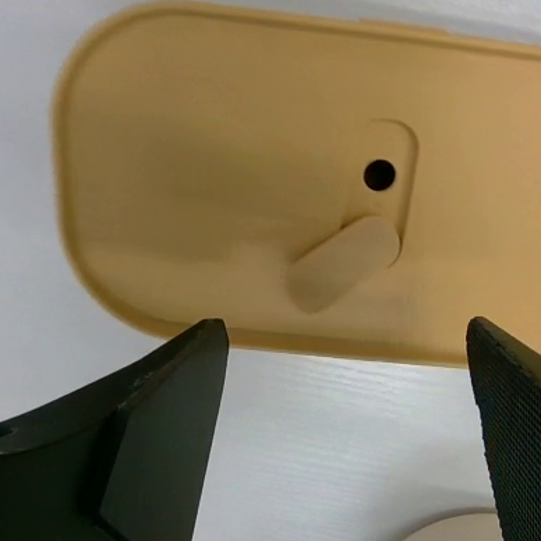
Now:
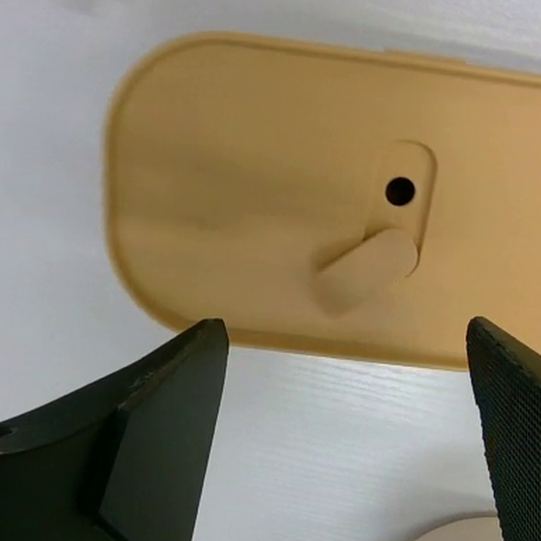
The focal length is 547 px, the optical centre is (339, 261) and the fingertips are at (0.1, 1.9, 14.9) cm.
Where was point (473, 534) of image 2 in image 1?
[469, 532]
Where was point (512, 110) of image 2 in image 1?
[499, 84]
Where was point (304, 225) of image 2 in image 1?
[275, 212]
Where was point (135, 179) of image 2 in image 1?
[89, 163]
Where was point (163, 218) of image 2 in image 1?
[121, 205]
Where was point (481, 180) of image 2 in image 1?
[467, 161]
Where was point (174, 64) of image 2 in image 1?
[130, 36]
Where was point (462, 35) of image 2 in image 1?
[443, 5]
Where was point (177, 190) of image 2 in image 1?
[136, 175]
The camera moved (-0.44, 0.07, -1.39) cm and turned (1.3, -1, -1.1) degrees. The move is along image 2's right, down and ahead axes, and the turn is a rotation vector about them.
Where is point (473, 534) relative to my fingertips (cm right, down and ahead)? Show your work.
In image 1: (469, 532)
Lens distortion: small
Without the rotation = (469, 532) rotated by (-1.3, 1, 1.1) degrees = (475, 551)
Disparity in y = 551 - 534 = 17 px
Pixels from centre = 551 - 261 = 290 px
Depth = (focal length × move down - pixels from centre × move ahead) / disparity = (547 × 0.07 - 290 × (-1.39)) / 17 = (38.29 - (-403.1)) / 17 = 441.39 / 17 = 26.0 cm
Right of the camera ≈ 6.4 cm
Down from the camera ≈ 13.2 cm
Offset = (right, down, depth) - fingertips = (6.4, 13.2, 26.0) - (0.1, 1.9, 14.9) = (6.3, 11.3, 11.1) cm
Between the fingers? no
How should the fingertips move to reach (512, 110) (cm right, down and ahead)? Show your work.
In image 1: (499, 84)
Lens distortion: small, but there's too little parallax to triangulate reliably
Depth by eye ≈ 16.9 cm
Right of the camera = (x - centre x) × depth / focal length = (512 - 339) × 16.9 / 547 = 5.3 cm
Down from the camera = (y - centre y) × depth / focal length = (110 - 261) × 16.9 / 547 = -4.7 cm
Offset = (right, down, depth) - fingertips = (5.3, -4.7, 16.9) - (0.1, 1.9, 14.9) = (5.2, -6.6, 2.0) cm
Between the fingers? no
